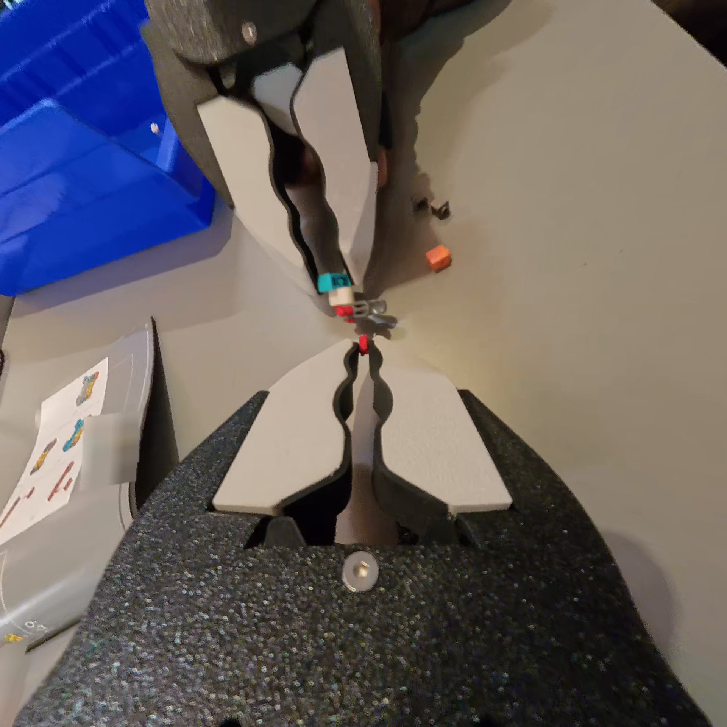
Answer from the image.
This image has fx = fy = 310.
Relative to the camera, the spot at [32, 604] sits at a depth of 6.1 inches.
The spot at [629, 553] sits 4.3 inches from the camera.
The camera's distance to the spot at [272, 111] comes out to 5.8 inches.
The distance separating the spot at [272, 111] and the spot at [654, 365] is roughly 8.0 inches.
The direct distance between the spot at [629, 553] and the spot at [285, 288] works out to 8.2 inches.
